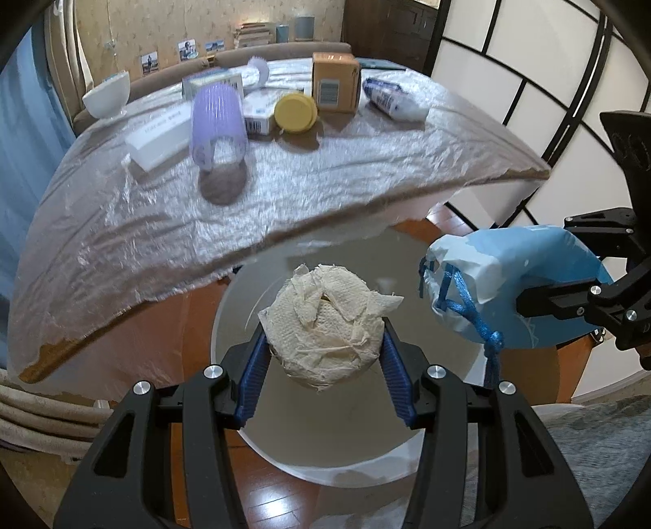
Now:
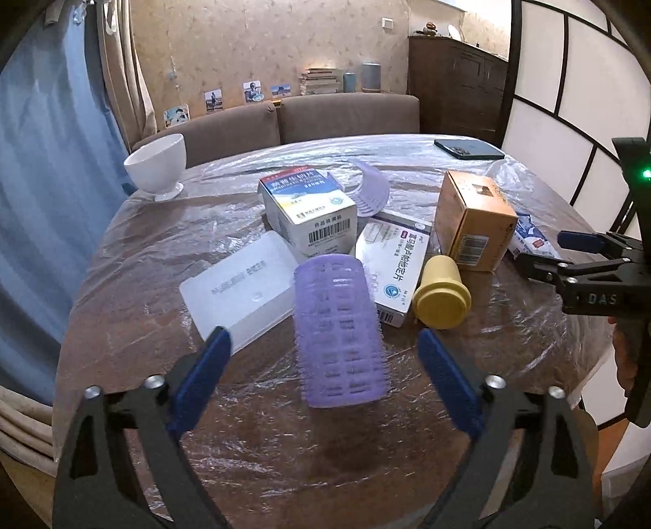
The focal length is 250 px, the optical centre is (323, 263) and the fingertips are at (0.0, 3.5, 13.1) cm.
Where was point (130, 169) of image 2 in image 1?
[88, 99]
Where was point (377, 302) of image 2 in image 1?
[248, 116]
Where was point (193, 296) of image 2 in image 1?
[132, 137]
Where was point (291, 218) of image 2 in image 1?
[197, 84]
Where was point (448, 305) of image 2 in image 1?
[298, 110]
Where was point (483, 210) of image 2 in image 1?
[329, 62]
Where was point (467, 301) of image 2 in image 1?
[311, 105]
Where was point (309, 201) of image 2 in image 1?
[211, 77]
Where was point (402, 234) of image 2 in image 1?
[277, 92]
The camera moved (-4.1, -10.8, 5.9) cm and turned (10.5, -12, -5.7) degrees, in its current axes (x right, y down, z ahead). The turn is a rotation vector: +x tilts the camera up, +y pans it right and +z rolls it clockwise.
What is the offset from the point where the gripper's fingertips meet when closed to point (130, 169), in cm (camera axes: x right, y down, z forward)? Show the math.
Match in image 1: (88, 99)
Lens distortion: too large to triangulate
Depth by eye: about 19.4 cm
Right of the camera: about -20.7 cm
Down from the camera: about -10.0 cm
From the fingertips = (right, down, depth) - fingertips = (-20.7, -10.0, 19.4) - (0.0, 3.5, 13.1) = (-20.7, -13.5, 6.3) cm
Between the fingers? no
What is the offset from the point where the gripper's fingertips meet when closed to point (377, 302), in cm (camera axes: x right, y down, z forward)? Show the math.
Match in image 1: (248, 116)
Lens distortion: too large to triangulate
Depth by eye: about 13.3 cm
Right of the camera = (x - centre x) * depth / focal length = (377 - 323) * 13.3 / 250 = 2.9 cm
Down from the camera = (y - centre y) * depth / focal length = (302 - 263) * 13.3 / 250 = 2.1 cm
From the fingertips = (right, down, depth) - fingertips = (2.9, 2.1, 13.3) - (0.0, 3.5, 13.1) = (2.9, -1.4, 0.2) cm
Between the fingers? maybe
